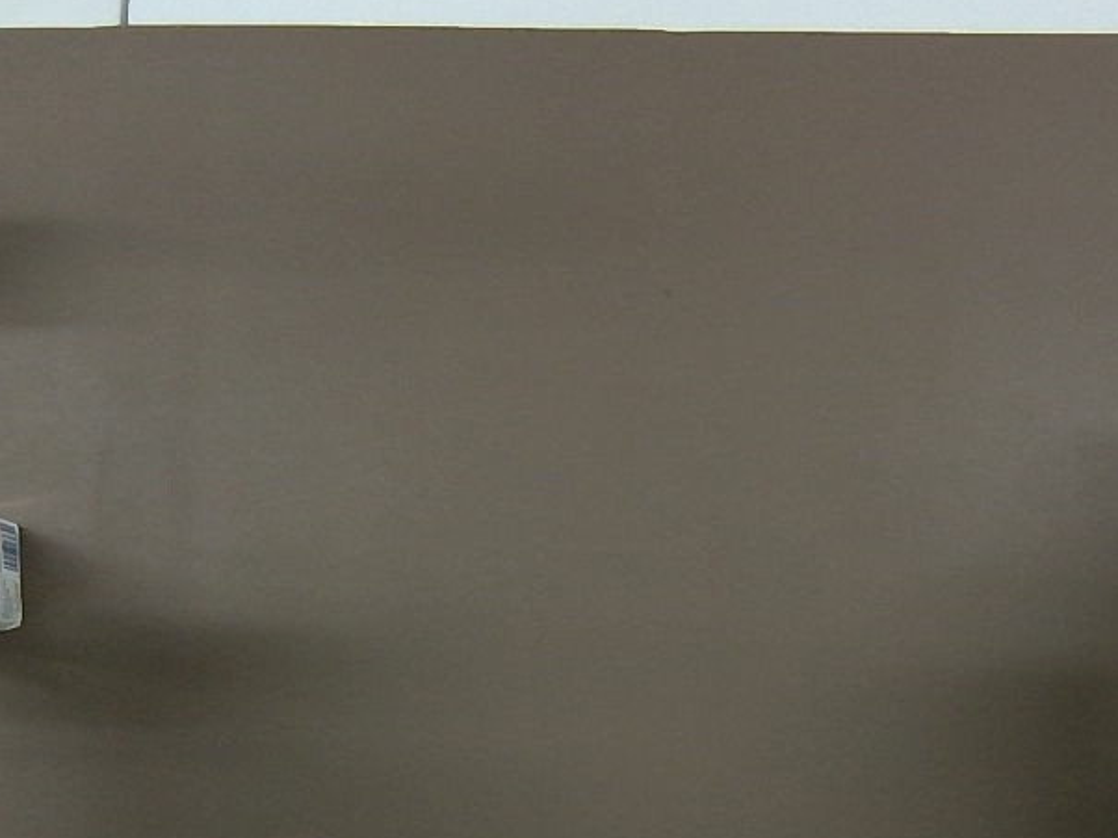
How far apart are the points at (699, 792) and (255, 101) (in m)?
0.569
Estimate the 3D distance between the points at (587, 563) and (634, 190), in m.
0.264
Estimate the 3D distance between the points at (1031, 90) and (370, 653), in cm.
60.1
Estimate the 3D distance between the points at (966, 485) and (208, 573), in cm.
51.5
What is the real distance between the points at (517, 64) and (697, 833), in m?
0.544
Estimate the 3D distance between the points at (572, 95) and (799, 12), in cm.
17.3
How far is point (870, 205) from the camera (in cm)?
88.3
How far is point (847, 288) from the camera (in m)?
0.879
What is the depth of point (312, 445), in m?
0.872
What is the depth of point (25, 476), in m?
0.859
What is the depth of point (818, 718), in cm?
84.5
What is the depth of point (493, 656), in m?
0.850
